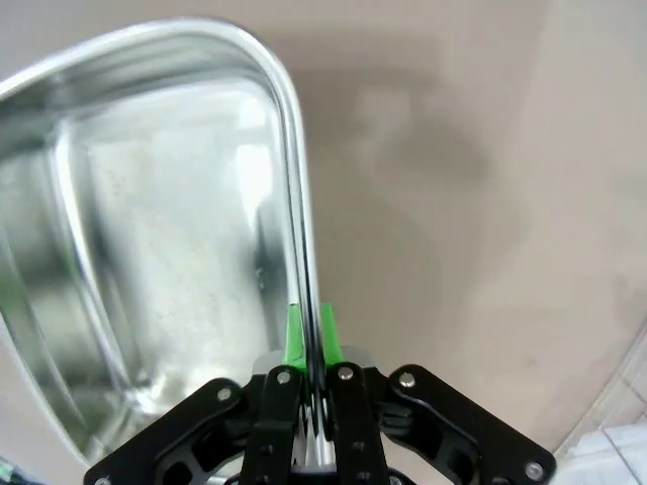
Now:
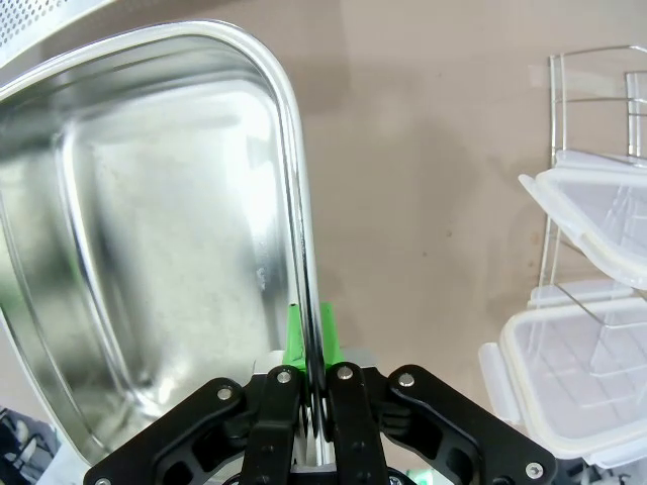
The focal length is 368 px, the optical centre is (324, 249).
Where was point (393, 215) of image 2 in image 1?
[479, 324]
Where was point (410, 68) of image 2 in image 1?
[591, 112]
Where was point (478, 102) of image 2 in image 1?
[638, 198]
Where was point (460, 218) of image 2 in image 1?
[553, 344]
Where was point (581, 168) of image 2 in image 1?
out of view
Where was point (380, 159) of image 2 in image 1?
[501, 236]
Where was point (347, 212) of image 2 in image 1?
[415, 303]
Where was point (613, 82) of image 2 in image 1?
out of view
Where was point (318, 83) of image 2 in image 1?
[457, 68]
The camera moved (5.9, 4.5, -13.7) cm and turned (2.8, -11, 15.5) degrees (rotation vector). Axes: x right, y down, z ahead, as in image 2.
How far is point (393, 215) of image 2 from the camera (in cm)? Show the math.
Match in image 1: (479, 324)
Lens distortion: too large to triangulate
Depth ≈ 28.4 cm
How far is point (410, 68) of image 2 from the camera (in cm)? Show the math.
Match in image 1: (591, 112)
Lens distortion: too large to triangulate
Depth ≈ 24.5 cm
